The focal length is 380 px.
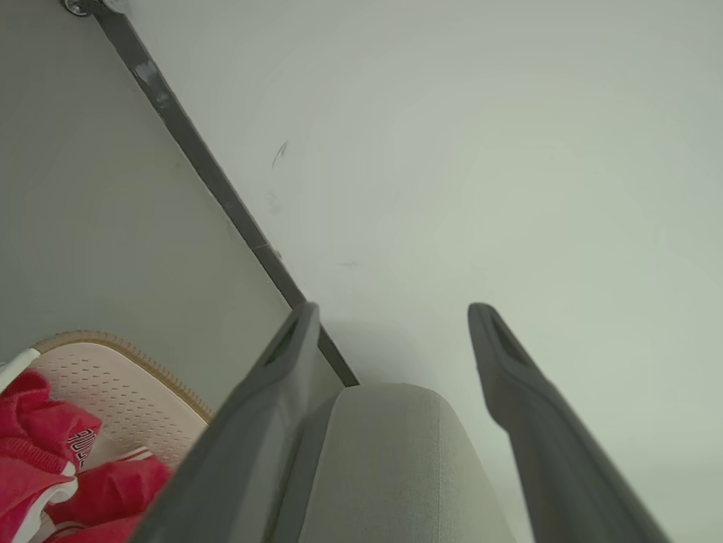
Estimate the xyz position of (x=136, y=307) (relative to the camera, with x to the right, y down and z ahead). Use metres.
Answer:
(-0.342, 0.056, 0.600)

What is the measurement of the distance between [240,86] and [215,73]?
4.5cm

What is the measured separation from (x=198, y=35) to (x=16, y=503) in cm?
67.7

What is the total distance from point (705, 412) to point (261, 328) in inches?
45.41

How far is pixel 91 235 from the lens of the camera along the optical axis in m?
0.564

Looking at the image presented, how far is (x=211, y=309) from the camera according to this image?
0.740 metres

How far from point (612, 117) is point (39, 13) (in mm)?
884

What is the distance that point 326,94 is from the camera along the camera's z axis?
66.6cm

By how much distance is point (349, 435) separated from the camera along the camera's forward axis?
0.720 m

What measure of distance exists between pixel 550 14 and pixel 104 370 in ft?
2.462

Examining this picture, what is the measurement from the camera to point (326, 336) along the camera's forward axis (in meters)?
0.967

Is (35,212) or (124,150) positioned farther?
(124,150)

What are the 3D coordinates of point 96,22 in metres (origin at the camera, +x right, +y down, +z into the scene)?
(-0.435, -0.410, 0.650)

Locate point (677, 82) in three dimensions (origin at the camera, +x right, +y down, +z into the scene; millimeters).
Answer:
(501, -303, 538)

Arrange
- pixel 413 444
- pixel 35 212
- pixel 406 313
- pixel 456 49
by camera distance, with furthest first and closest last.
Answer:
1. pixel 406 313
2. pixel 413 444
3. pixel 456 49
4. pixel 35 212

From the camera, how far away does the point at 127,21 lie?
65.7 centimetres

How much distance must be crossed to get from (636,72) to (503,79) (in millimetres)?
209

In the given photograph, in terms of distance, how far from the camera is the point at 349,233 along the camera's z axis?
805mm

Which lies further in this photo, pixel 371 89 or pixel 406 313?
pixel 406 313

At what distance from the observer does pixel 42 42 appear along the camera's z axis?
1.834ft

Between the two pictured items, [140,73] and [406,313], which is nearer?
[140,73]

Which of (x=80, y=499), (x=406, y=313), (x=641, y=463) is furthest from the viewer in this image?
(x=641, y=463)

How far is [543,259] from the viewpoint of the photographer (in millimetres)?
742
